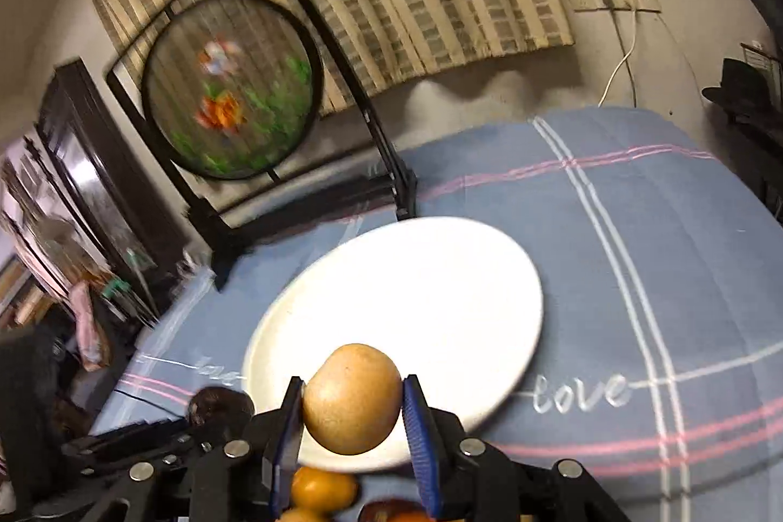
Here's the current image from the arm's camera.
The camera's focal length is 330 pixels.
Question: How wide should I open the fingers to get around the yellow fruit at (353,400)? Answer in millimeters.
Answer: Maybe 31 mm.

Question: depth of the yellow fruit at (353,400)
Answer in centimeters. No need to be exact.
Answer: Close to 10 cm.

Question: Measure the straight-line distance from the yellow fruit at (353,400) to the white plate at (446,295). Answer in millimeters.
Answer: That's roughly 202 mm.

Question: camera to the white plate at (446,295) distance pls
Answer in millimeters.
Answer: Estimated at 281 mm.

